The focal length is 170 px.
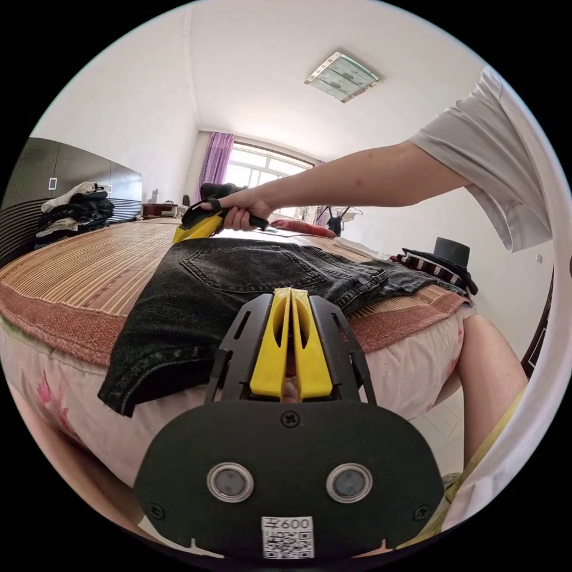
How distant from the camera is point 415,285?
0.661 meters

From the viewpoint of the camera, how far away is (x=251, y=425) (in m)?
0.046

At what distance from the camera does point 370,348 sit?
25.8 cm

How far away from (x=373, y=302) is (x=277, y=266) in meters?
0.274

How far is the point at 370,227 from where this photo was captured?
4734 mm

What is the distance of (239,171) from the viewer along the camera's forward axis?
5.331 meters

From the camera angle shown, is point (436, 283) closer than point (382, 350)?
No

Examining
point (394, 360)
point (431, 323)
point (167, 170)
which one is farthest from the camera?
point (167, 170)

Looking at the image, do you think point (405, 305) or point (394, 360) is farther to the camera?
point (405, 305)

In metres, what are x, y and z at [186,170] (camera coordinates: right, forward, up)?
(-3.472, 4.147, 4.080)

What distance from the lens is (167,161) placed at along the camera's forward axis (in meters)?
2.827

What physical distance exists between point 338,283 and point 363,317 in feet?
0.310

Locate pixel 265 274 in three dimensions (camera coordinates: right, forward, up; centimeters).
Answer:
(-4.7, 32.5, 3.5)

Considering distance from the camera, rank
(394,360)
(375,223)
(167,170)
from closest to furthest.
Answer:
(394,360) < (167,170) < (375,223)

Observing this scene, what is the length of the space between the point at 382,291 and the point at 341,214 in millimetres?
5103

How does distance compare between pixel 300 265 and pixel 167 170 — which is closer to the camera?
pixel 300 265

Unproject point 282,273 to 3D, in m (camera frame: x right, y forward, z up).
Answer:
(-0.015, 0.347, 0.038)

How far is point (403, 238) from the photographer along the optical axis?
3824mm

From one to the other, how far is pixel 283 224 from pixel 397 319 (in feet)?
8.597

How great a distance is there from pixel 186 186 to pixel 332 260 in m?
6.613

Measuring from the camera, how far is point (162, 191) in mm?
3170

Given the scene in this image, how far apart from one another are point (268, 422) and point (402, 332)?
0.373 meters

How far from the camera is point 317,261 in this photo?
1.685ft
